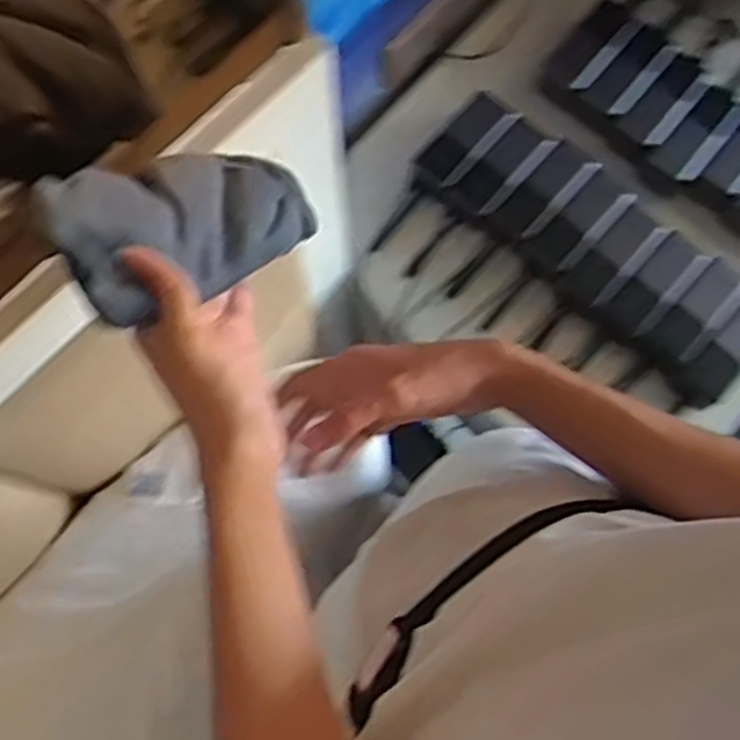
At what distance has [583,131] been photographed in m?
1.050

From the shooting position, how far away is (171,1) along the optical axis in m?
1.081

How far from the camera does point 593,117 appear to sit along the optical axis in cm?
101.7

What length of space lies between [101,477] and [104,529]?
52 millimetres

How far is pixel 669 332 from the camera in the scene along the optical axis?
0.928 meters

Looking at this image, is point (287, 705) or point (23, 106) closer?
point (287, 705)

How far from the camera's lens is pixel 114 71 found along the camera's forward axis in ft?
1.777

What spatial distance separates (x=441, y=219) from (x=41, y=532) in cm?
53.8

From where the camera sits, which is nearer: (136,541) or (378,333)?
(136,541)

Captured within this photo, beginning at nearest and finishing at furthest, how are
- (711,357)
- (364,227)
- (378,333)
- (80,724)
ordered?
(80,724) → (711,357) → (364,227) → (378,333)

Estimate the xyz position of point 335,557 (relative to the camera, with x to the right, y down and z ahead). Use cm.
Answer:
(-3.3, 17.9, 84.4)

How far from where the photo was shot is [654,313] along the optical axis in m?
0.930

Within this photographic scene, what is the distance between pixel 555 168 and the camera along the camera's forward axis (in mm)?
1001

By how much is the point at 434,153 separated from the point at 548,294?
207mm

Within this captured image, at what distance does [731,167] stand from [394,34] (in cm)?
39.6

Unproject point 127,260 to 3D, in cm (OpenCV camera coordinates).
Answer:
(-11.8, -5.3, 42.2)

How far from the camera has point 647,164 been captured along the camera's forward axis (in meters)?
0.984

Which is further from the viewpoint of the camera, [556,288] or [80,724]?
[556,288]

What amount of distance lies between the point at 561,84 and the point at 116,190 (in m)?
0.680

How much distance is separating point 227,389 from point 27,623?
0.481 metres

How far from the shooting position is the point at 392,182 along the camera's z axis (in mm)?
983

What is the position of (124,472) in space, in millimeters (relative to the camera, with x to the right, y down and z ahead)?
(-223, 93, 795)

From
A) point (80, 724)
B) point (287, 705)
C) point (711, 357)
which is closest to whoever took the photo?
point (287, 705)
